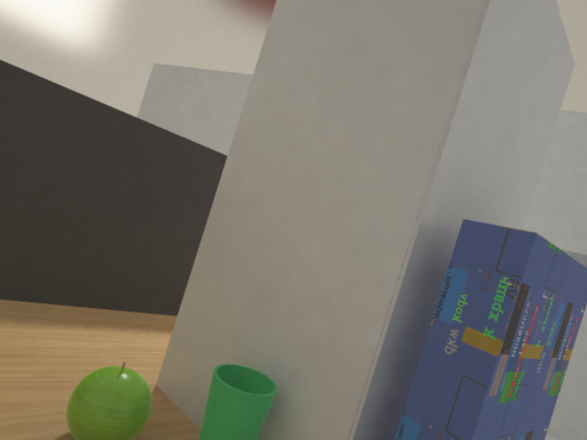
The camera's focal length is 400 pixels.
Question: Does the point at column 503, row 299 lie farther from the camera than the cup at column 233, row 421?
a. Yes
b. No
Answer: b

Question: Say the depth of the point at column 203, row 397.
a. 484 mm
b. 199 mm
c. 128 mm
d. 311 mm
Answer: a

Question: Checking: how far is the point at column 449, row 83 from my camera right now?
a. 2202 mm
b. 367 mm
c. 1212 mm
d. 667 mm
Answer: b

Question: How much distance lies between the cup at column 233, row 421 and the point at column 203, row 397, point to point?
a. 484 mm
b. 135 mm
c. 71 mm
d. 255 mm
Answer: b

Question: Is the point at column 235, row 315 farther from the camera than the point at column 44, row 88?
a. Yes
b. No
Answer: b

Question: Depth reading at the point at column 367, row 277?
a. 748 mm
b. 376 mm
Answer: b

